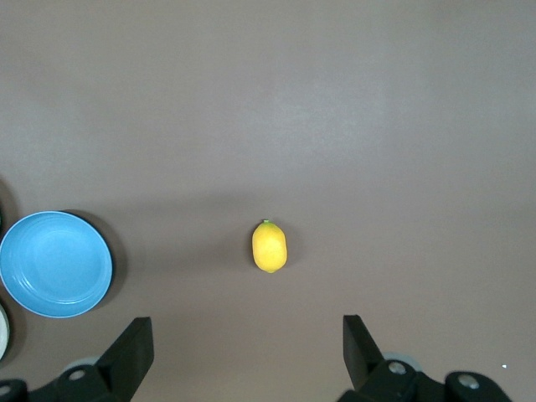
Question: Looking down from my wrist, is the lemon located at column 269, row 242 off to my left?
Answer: Nope.

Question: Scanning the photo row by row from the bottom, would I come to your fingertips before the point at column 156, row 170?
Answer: Yep.

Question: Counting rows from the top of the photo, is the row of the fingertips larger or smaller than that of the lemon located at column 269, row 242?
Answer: Larger.

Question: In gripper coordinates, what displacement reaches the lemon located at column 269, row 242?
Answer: 1.3cm right, 5.1cm down and 37.7cm forward.

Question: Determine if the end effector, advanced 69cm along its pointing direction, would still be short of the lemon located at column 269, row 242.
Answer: Nope.

